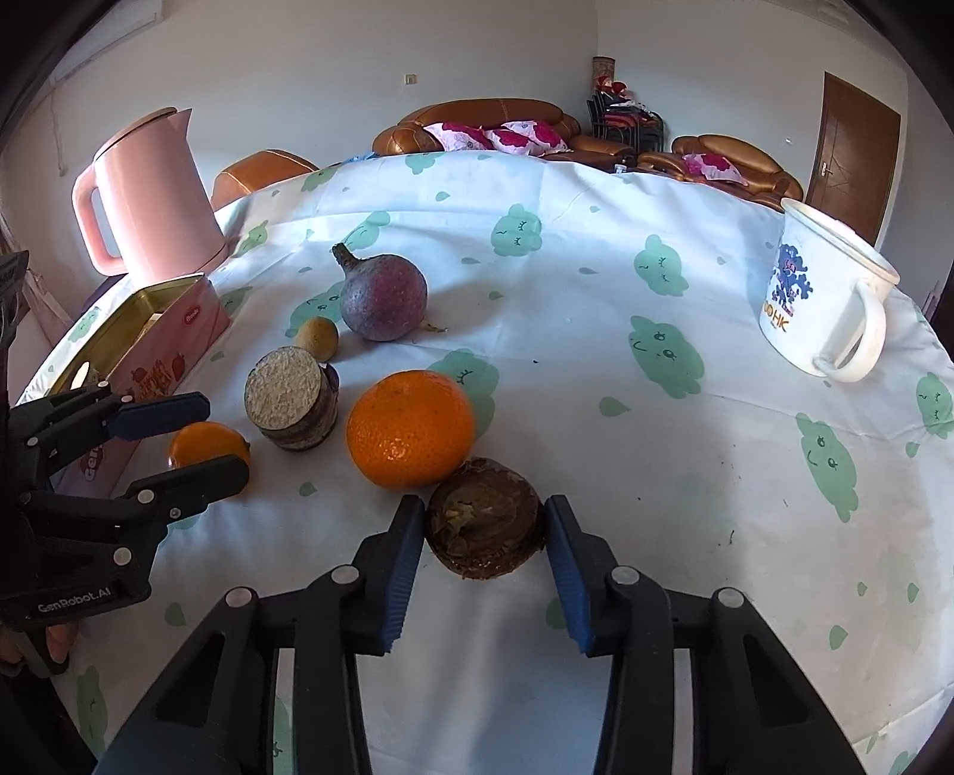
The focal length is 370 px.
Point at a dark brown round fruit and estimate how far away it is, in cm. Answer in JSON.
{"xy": [485, 512], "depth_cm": 10.7}
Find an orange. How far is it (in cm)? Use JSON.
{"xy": [412, 423], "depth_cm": 11.9}
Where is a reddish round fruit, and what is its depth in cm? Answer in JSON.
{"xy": [382, 302], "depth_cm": 17.5}
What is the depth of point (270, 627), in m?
0.059
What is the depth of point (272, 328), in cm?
22.0
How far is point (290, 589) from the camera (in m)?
0.112
